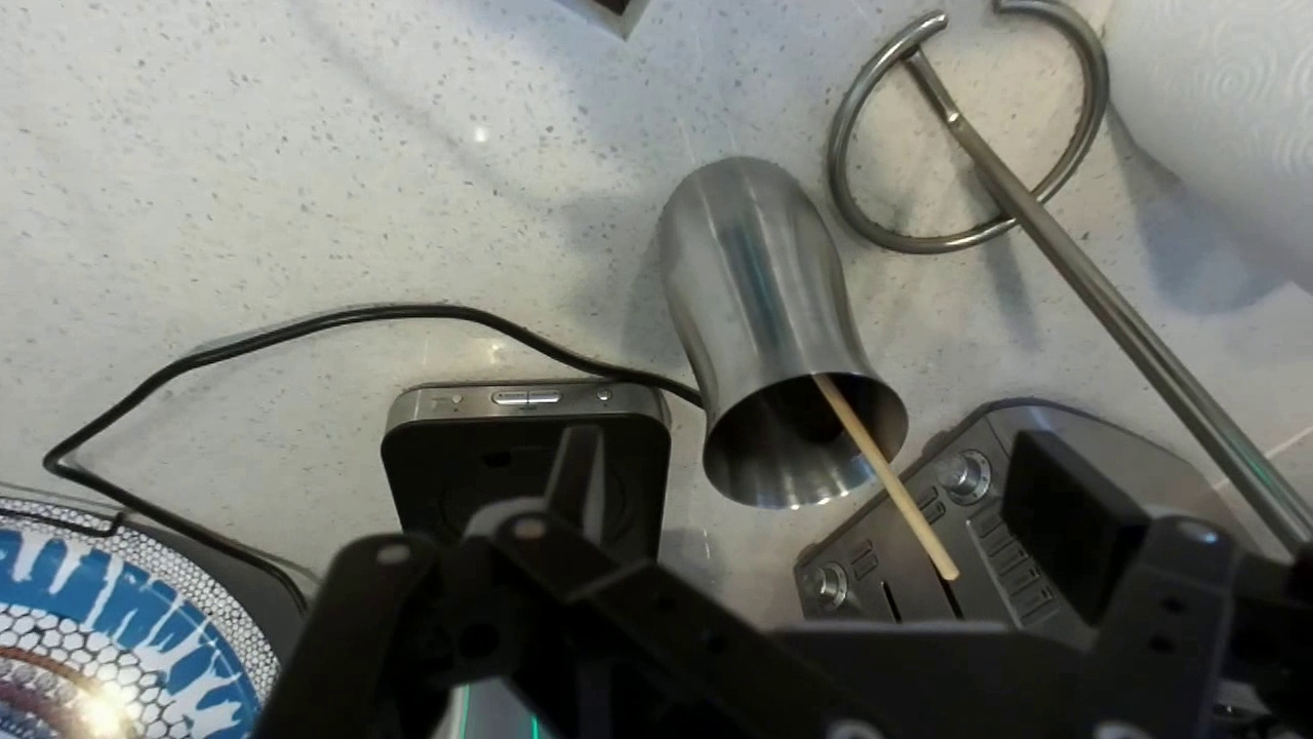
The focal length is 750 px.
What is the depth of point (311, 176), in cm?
35.8
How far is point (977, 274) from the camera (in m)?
0.448
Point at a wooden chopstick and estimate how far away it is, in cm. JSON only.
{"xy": [931, 545], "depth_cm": 28.7}
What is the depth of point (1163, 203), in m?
0.424
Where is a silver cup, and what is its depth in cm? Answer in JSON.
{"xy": [750, 260], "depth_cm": 32.3}
